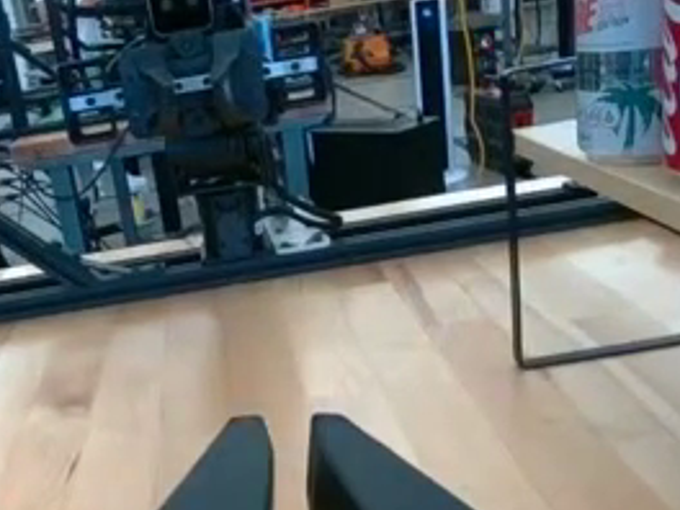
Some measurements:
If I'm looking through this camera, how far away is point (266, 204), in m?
That's 0.806 meters.

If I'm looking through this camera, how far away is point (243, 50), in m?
That's 0.558 meters.

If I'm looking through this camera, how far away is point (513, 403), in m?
That's 0.499 meters.

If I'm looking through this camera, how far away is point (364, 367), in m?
That's 0.565 meters.

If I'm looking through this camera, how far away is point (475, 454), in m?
That's 0.446 meters.

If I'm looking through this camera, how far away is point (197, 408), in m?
That's 0.528 meters.

